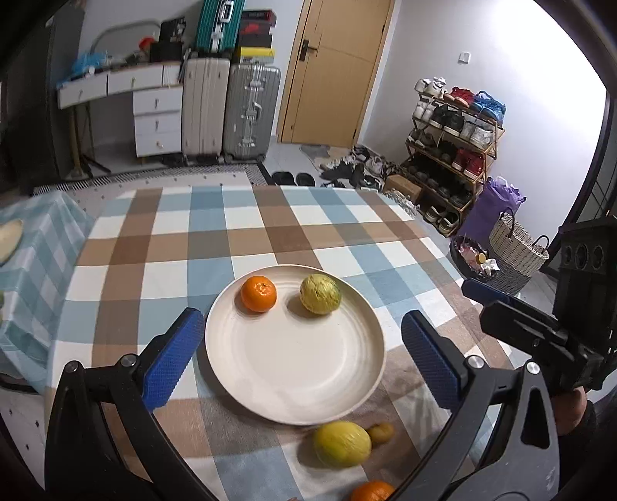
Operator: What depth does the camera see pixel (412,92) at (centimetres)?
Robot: 179.8 cm
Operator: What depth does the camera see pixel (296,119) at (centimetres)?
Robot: 218.9 cm
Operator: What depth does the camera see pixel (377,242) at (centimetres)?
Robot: 44.4 cm
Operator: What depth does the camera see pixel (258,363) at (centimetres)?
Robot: 22.5 cm
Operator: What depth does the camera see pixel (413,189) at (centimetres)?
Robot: 156.3 cm
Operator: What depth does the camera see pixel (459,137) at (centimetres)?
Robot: 123.4 cm
